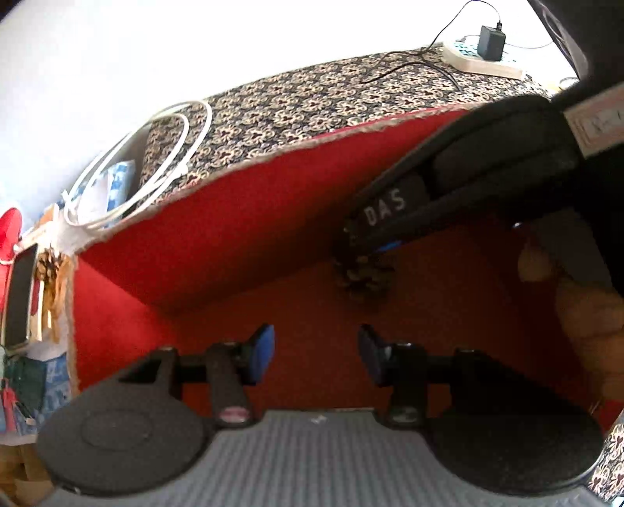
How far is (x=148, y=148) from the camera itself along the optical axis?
36.4 cm

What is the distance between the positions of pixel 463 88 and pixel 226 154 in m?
0.380

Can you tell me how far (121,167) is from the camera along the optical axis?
0.374m

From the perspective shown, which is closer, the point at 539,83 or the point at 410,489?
the point at 410,489

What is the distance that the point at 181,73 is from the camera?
1.198 ft

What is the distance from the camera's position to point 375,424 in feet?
0.187

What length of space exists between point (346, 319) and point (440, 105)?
33.1cm

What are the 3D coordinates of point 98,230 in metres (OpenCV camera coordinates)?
(-0.287, -0.037, 0.293)

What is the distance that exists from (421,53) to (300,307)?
0.530 meters

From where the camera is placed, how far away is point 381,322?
203 millimetres

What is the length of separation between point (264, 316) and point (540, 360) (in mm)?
221

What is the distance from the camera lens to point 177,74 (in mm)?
362

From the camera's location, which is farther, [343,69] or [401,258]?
[343,69]

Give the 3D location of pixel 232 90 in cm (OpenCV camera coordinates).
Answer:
(-14.9, -28.5, 41.4)

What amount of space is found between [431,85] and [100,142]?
0.581m

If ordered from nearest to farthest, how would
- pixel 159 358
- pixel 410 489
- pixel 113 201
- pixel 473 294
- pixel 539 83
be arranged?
1. pixel 410 489
2. pixel 159 358
3. pixel 473 294
4. pixel 113 201
5. pixel 539 83

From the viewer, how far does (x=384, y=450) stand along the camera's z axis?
0.049 meters

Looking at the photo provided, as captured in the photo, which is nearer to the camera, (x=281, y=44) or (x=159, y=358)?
(x=159, y=358)

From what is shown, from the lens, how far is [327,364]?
194mm

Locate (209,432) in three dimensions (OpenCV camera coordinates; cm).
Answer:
(-2.5, 3.9, 5.3)

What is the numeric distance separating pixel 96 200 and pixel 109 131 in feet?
0.500

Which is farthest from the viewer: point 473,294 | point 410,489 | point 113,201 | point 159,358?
point 113,201

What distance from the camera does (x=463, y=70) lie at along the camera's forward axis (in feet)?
1.287
